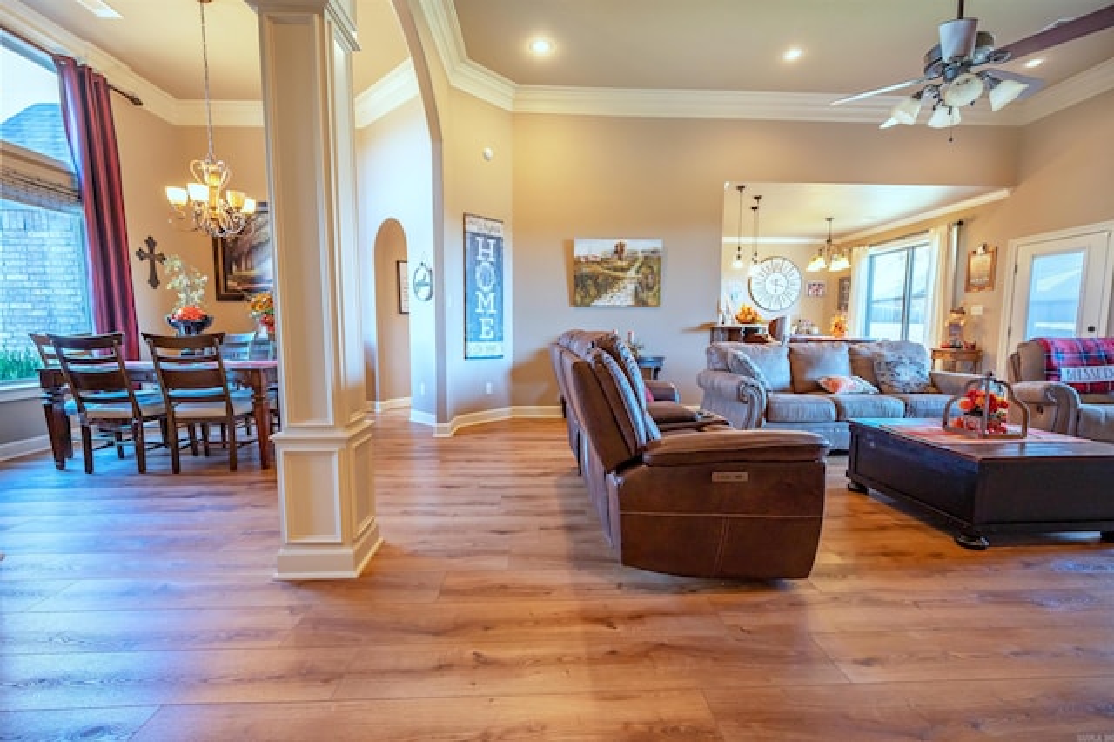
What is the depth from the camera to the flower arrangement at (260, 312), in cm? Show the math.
Edge pixels: (266, 291), (269, 333)
True size across the line of sight ~ 34.5 cm
Apparent size = sqrt((269 - 266)**2 + (333 - 291)**2) = 42 px
Focal length ~ 470 px
Distance from the camera = focal length * true size / apparent size = 470 * 34.5 / 42 = 386.1 cm
